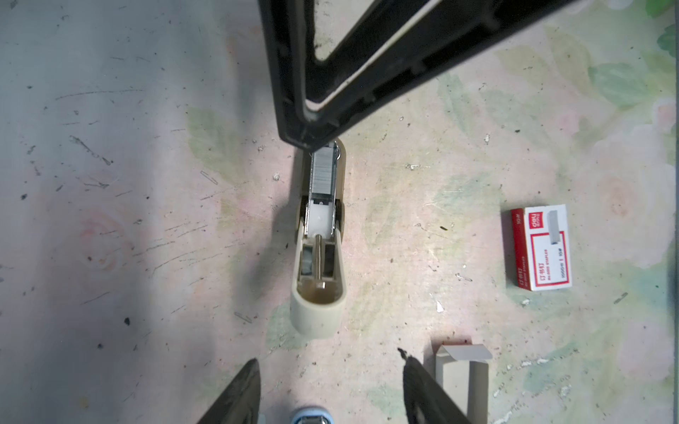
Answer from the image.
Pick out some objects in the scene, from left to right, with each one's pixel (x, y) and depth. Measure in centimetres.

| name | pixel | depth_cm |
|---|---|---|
| open white box | [462, 371] | 16.2 |
| red and white box | [541, 240] | 15.6 |

